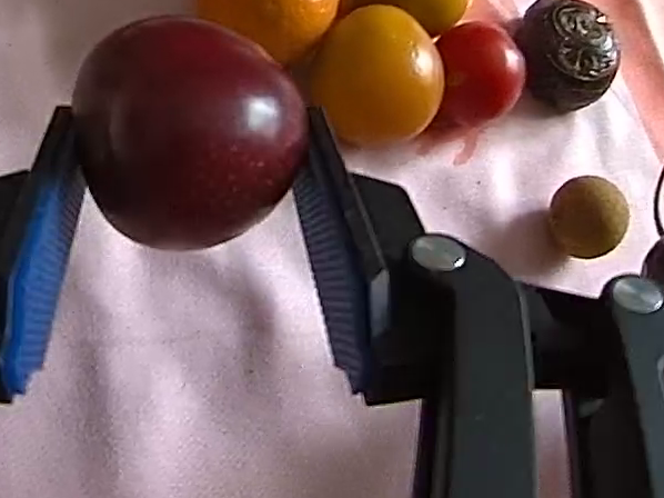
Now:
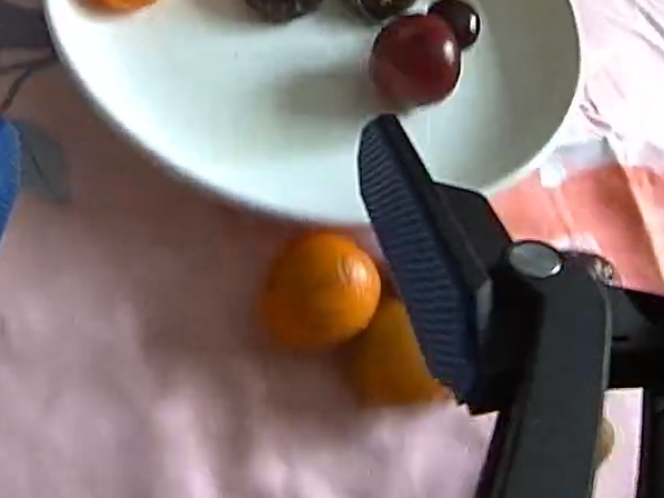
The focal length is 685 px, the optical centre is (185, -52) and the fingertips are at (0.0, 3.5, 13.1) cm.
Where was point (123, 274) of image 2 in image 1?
out of view
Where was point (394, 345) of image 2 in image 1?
[360, 47]
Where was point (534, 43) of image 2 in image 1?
out of view
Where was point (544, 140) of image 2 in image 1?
out of view
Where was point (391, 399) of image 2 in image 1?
[358, 125]
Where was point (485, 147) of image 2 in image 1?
out of view
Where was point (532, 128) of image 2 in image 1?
out of view
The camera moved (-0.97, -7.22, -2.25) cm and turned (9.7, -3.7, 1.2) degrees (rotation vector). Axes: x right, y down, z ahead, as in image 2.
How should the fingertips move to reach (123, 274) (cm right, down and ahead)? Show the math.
In image 1: out of view, so can't triangulate
Estimated depth: about 22.4 cm
Right of the camera: about -2.2 cm
Down from the camera: about 11.6 cm
From the fingertips = (right, down, depth) - fingertips = (-2.2, 11.6, 22.4) - (0.0, 3.5, 13.1) = (-2.2, 8.1, 9.3) cm
Would the fingertips close on that exact spot? no
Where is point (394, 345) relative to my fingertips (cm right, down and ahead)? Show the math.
In image 1: (360, 47)
Lens distortion: too large to triangulate
Estimated depth: about 18.2 cm
Right of the camera: about 6.6 cm
Down from the camera: about 12.5 cm
From the fingertips = (right, down, depth) - fingertips = (6.6, 12.5, 18.2) - (0.0, 3.5, 13.1) = (6.6, 9.0, 5.1) cm
Would the fingertips close on that exact spot? no
